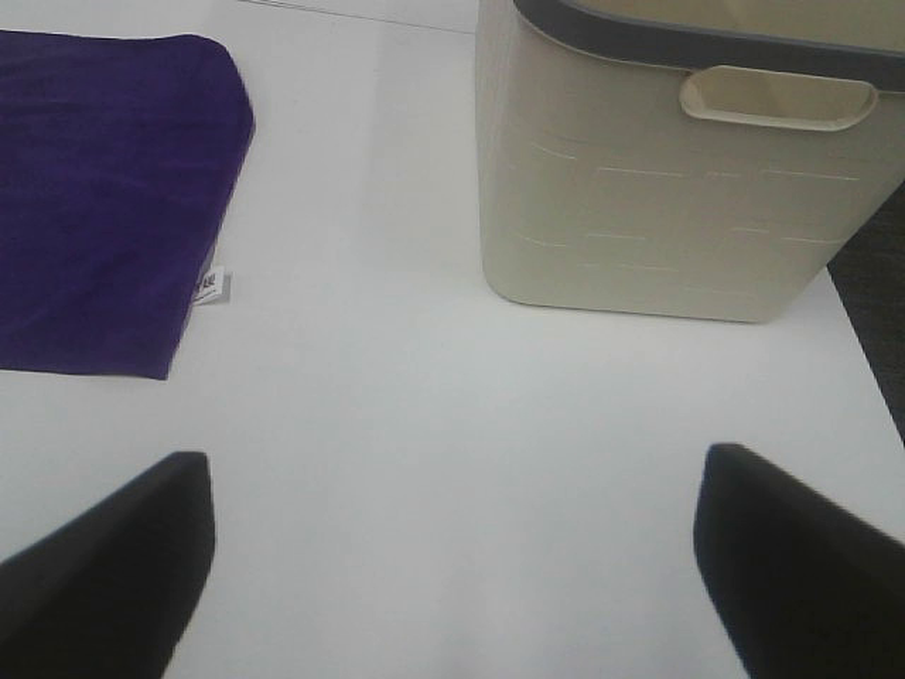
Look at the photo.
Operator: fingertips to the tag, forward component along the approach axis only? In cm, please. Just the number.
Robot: 33.1
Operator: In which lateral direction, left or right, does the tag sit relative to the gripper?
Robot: left
